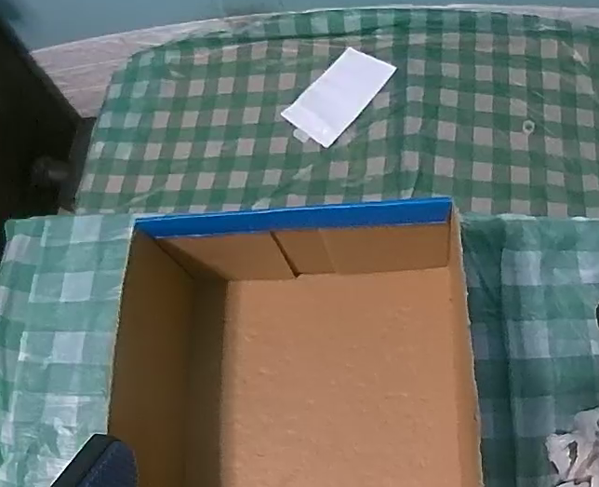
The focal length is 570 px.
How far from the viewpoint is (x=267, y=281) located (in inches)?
18.55

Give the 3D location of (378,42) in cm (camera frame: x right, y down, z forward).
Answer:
(13.4, -36.1, 97.2)

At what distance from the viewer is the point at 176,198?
95.4 cm

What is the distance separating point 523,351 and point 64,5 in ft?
3.479

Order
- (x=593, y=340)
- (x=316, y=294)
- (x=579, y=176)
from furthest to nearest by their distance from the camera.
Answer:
(x=579, y=176) → (x=316, y=294) → (x=593, y=340)

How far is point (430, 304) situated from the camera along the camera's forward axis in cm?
43.2

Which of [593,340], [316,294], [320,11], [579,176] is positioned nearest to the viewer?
[593,340]

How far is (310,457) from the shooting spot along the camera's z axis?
0.404m

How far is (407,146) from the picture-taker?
87.0 cm

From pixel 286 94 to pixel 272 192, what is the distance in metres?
0.200

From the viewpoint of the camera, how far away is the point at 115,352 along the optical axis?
1.160 ft

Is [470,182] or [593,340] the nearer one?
[593,340]

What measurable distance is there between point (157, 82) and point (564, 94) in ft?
2.459

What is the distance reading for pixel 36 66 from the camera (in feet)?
3.892

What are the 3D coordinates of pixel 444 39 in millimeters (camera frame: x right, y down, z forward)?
(248, -364, 944)

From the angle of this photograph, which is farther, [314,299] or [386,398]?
[314,299]

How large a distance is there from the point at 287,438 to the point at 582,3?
0.888 metres

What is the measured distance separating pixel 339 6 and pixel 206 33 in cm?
26.0

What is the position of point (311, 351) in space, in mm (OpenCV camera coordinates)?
(8, 84, 439)

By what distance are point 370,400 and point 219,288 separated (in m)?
0.158

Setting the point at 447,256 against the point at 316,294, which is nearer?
the point at 447,256

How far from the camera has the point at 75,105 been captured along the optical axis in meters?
1.334

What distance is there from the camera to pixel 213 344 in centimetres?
45.9
